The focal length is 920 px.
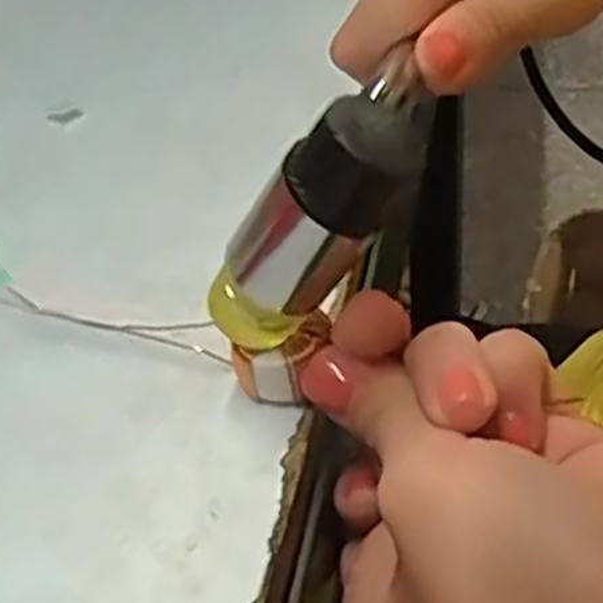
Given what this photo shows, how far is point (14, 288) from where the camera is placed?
0.866 ft

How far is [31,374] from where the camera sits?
23.7 centimetres

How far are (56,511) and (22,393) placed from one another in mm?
43

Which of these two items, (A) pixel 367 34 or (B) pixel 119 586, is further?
(A) pixel 367 34

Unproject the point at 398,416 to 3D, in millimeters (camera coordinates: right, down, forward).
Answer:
(20, 24, 190)

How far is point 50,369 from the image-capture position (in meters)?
0.237

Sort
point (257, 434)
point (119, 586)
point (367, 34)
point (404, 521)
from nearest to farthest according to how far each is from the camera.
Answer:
point (404, 521) → point (119, 586) → point (257, 434) → point (367, 34)

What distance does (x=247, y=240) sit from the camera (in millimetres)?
196

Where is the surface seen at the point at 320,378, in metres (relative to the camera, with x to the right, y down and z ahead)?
(0.005, 0.018, 0.208)

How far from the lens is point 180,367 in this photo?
231 mm

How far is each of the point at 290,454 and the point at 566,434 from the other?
2.40 inches

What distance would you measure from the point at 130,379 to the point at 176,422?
0.066ft

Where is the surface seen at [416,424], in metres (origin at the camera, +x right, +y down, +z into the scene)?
(0.023, 0.025, 0.183)

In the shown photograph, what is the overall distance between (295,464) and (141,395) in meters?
0.045

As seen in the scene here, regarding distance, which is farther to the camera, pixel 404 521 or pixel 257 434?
pixel 257 434

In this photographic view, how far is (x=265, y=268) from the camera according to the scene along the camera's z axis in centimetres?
19.7

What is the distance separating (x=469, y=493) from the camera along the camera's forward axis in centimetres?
15.7

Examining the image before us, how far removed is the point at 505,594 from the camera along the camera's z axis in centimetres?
14.4

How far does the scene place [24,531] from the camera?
199 mm

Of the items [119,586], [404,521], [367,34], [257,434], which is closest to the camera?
[404,521]

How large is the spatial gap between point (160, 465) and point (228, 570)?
3.4cm

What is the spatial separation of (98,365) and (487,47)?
0.439 ft
